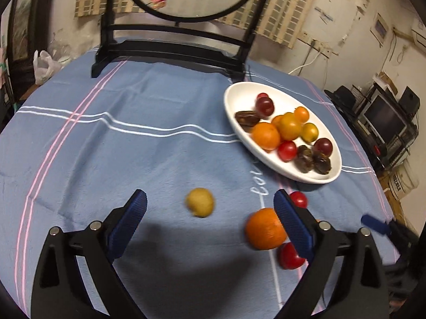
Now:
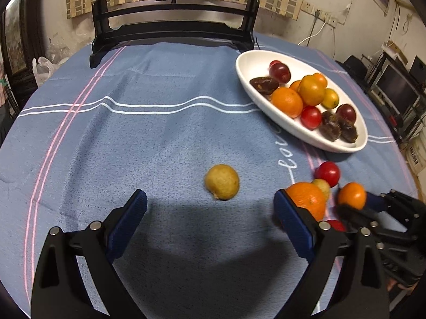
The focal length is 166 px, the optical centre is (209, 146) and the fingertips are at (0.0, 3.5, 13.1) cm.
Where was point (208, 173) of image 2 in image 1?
[189, 194]
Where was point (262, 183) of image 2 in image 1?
[235, 205]
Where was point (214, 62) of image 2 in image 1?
[206, 89]
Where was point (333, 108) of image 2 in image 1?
[311, 141]
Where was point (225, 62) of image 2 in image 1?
[216, 90]
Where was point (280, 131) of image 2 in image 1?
[256, 162]
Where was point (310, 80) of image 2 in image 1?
[289, 117]
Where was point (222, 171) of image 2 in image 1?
[201, 193]
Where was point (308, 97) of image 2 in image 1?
[286, 132]
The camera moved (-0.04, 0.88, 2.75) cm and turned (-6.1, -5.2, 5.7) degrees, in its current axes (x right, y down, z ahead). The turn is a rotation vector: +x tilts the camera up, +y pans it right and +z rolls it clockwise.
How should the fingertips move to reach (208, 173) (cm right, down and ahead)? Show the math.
Match in image 1: (189, 194)
Lens distortion: small
Without the rotation = (189, 194) rotated by (6.1, 5.2, -5.7) degrees = (208, 176)
Disparity in y = 176 − 173 = 3 px, too small to triangulate
Depth ≈ 13.3 cm
Right of the camera = (x − centre x) × depth ÷ focal length = (208 − 209) × 13.3 ÷ 166 = -0.1 cm
Down from the camera = (y − centre y) × depth ÷ focal length = (173 − 146) × 13.3 ÷ 166 = 2.2 cm
From the fingertips = (right, down, depth) − fingertips = (-0.1, 2.2, 13.3) − (0.0, 3.5, 13.1) = (-0.1, -1.3, 0.2) cm
Is that point where the fingertips would close? maybe
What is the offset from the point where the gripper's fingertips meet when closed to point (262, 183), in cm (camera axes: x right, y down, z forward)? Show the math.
Match in image 1: (235, 205)
Lens distortion: small
Without the rotation = (235, 205) rotated by (6.1, 5.2, -5.7) degrees = (254, 183)
Disparity in x = 254 − 262 = -8 px, too small to triangulate
Depth ≈ 14.8 cm
Right of the camera ≈ 5.0 cm
Down from the camera ≈ 3.4 cm
From the fingertips = (right, down, depth) − fingertips = (5.0, 3.4, 14.8) − (0.0, 3.5, 13.1) = (5.0, -0.1, 1.7) cm
Is that point where the fingertips would close? no
